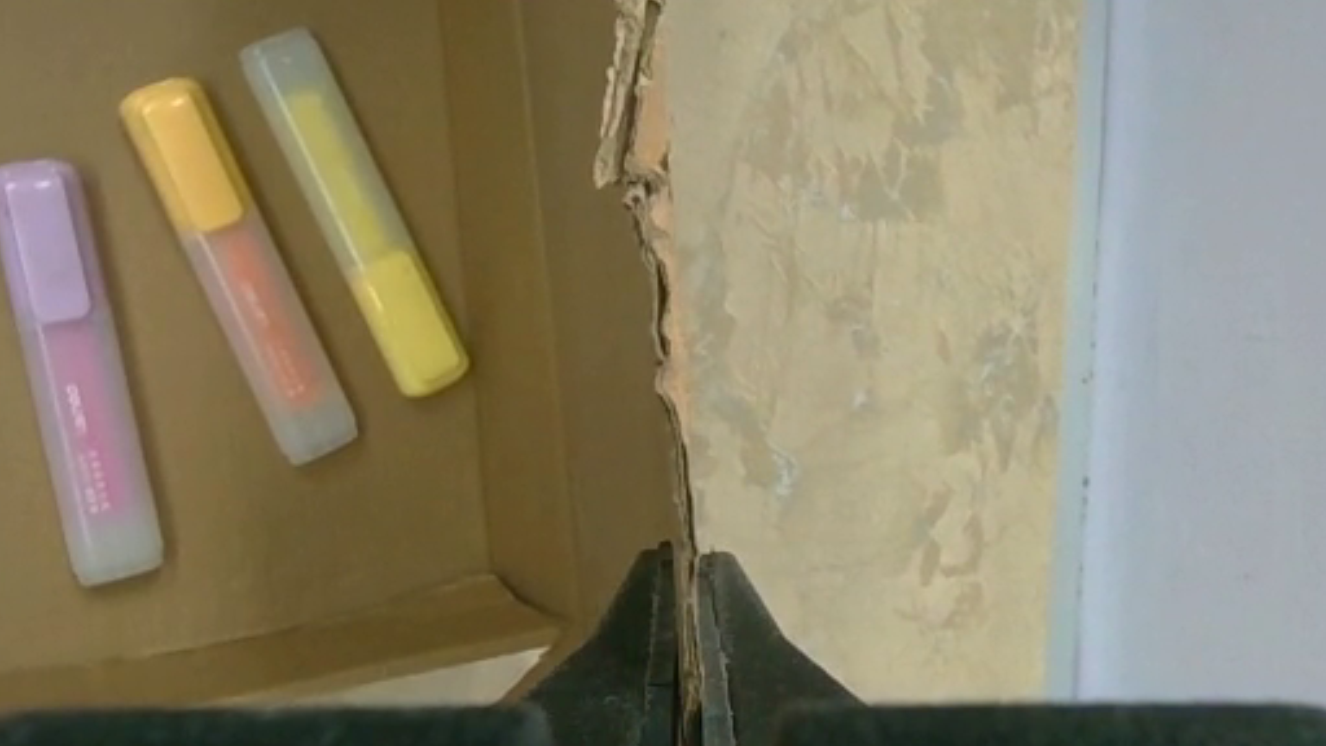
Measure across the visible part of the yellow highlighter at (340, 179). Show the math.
Physical size ≈ 11.8 cm
Endpoints: (270, 36), (442, 387)
Size in pixels = √((442 − 270)² + (387 − 36)²) = 391 px
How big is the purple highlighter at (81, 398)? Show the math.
Physical size ≈ 11.8 cm
Endpoints: (28, 162), (123, 579)
Size in pixels = √((123 − 28)² + (579 − 162)²) = 428 px
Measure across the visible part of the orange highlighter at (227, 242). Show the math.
Physical size ≈ 11.5 cm
Endpoints: (153, 86), (327, 451)
Size in pixels = √((327 − 153)² + (451 − 86)²) = 404 px
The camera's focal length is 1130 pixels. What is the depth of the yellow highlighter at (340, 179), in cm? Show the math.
Distance = focal length × physical size ÷ size in pixels = 1130 × 11.8 ÷ 391 = 34.1 cm
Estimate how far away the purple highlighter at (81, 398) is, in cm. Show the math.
Distance = focal length × physical size ÷ size in pixels = 1130 × 11.8 ÷ 428 = 31.2 cm
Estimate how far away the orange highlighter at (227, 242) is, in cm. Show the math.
Distance = focal length × physical size ÷ size in pixels = 1130 × 11.5 ÷ 404 = 32.2 cm
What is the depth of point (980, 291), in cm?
49.2
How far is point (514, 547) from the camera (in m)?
0.342
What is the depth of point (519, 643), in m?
0.329
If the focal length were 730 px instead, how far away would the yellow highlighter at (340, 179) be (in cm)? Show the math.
Distance = focal length × physical size ÷ size in pixels = 730 × 11.8 ÷ 391 = 22.0 cm
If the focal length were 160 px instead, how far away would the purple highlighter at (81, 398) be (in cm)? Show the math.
Distance = focal length × physical size ÷ size in pixels = 160 × 11.8 ÷ 428 = 4.4 cm
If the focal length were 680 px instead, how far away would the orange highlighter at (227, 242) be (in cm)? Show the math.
Distance = focal length × physical size ÷ size in pixels = 680 × 11.5 ÷ 404 = 19.4 cm
